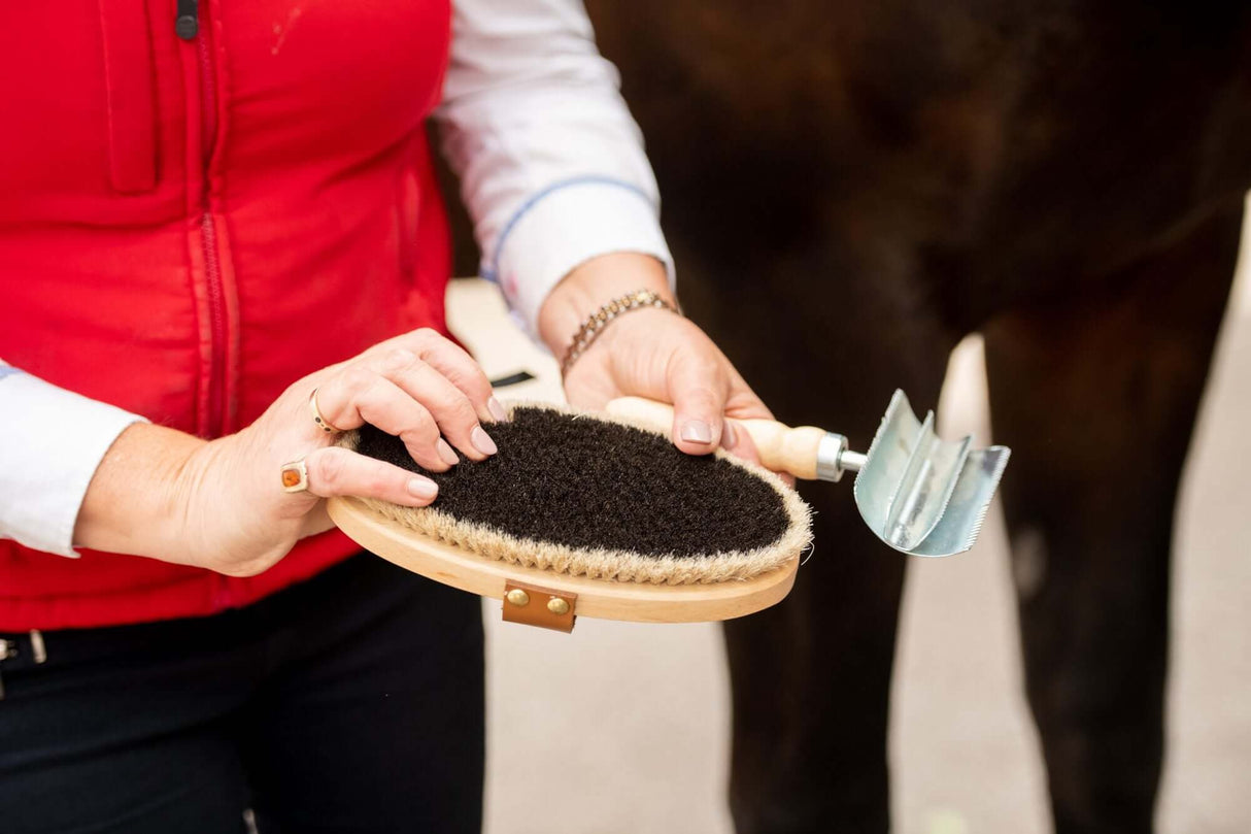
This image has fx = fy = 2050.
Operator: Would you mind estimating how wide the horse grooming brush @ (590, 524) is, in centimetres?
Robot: 8.8 centimetres
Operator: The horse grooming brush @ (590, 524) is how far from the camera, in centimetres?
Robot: 83.3 centimetres
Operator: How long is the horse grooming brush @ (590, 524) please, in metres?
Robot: 0.193 metres
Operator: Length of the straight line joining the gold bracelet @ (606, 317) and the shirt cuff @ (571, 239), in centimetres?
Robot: 4.7 centimetres
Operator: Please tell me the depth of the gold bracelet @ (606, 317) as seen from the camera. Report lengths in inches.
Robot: 38.6 inches
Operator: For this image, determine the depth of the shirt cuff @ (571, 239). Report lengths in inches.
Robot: 39.4 inches
